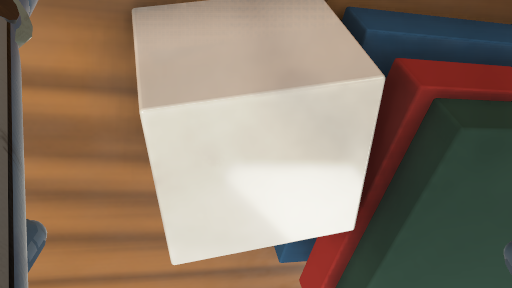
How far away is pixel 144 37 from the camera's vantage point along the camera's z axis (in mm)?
240

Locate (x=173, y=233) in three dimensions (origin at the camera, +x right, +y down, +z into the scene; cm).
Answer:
(-4.3, 4.7, 24.8)

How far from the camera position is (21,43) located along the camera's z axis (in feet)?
0.23

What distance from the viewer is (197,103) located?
19.8 cm

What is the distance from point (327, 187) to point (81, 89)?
6.40 inches

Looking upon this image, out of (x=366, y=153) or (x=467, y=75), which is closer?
(x=366, y=153)

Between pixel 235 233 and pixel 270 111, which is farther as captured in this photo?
pixel 235 233

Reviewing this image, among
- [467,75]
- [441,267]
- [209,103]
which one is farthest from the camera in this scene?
[441,267]

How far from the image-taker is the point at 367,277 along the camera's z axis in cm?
30.7

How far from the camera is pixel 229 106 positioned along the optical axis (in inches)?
7.97

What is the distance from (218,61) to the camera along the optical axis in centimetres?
22.2

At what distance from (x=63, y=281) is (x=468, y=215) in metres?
0.33

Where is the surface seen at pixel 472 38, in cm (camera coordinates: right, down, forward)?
(13.6, -6.6, 29.7)

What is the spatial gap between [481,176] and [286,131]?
4.56 inches

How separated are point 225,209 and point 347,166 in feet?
0.22

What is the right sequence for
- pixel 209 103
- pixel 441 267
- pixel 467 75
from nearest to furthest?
1. pixel 209 103
2. pixel 467 75
3. pixel 441 267

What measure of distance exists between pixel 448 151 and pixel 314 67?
82mm

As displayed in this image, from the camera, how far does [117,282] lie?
427 millimetres

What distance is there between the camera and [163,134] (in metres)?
0.20

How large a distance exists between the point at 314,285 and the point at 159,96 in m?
0.22

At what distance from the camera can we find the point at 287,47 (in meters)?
0.23

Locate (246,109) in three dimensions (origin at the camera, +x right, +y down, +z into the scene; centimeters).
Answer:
(-0.4, -1.5, 20.6)

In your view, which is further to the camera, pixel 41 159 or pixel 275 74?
pixel 41 159
